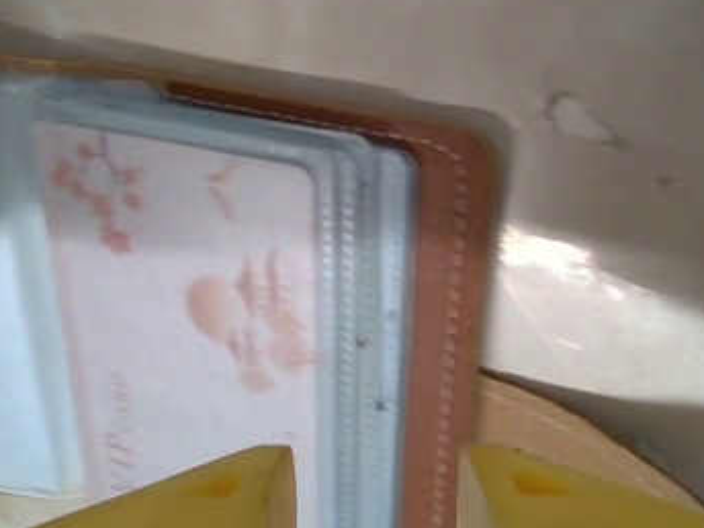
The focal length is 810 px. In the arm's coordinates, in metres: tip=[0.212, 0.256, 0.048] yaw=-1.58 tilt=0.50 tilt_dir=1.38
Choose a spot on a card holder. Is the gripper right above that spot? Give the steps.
Card holder: pixel (451, 160)
Going straight down, the gripper lands at: (489, 333)
Gap right in the image ≈ -0.007 m
Gap up in the image ≈ 0.028 m
Image right, in the arm's axes = (cos(yaw), sin(yaw)) = (cos(-1.58), sin(-1.58)) = (-0.009, -1.000)
Image up, in the arm's axes = (-sin(yaw), cos(yaw)) = (1.000, -0.009)
Move = gap right · image right + gap up · image up = -0.007 · (-0.009, -1.000) + 0.028 · (1.000, -0.009) = (0.028, 0.007) m
Target = tip + move = (0.212, 0.256) + (0.028, 0.007) = (0.240, 0.263) m
Distance to move = √(0.028² + 0.007²) = 0.029 m
Lined up (within 0.02 m)? 0.029 ≥ 0.02, so no
